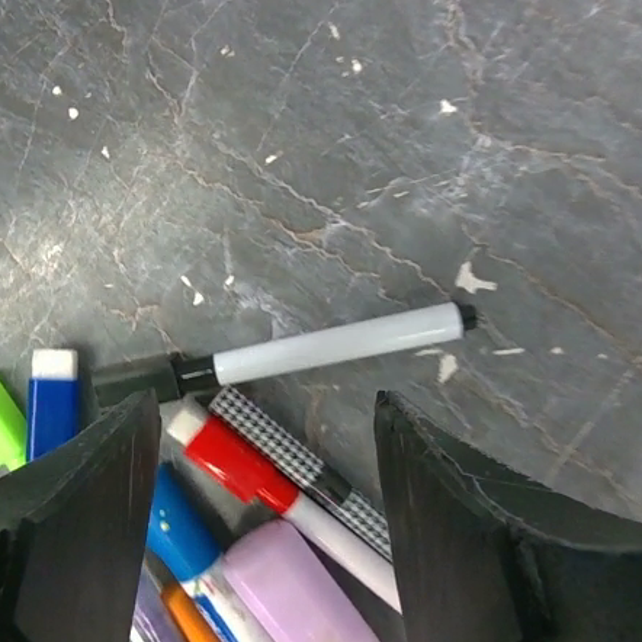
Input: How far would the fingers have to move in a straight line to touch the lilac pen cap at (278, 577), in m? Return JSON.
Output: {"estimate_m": 0.054}
